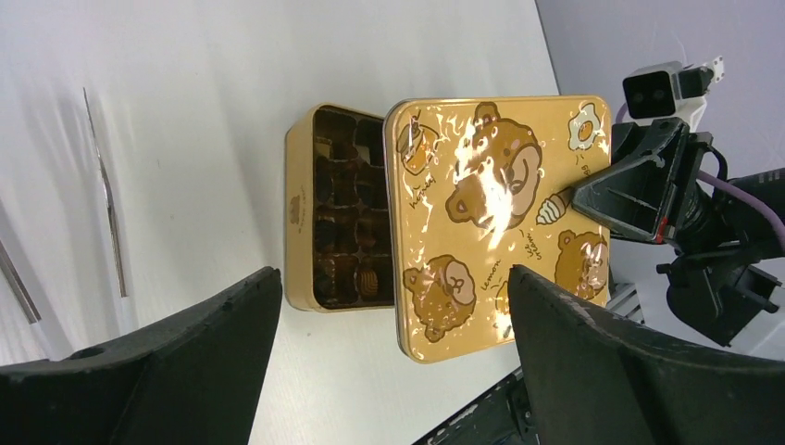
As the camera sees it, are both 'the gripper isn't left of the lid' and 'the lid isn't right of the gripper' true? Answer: no
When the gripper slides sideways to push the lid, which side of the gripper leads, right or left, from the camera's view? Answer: right
